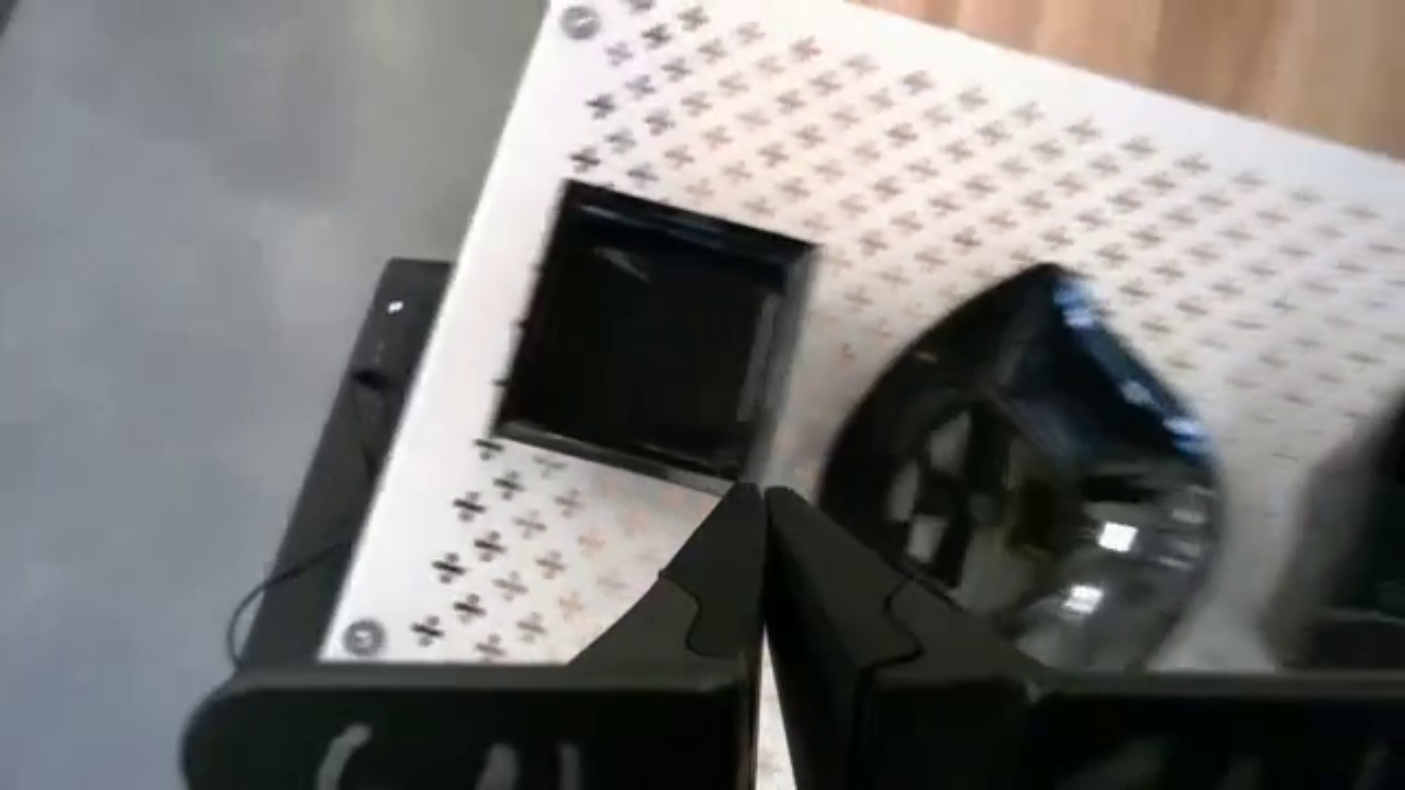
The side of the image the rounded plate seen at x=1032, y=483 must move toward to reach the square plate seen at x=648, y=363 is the left.
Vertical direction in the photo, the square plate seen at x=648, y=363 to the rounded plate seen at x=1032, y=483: down.
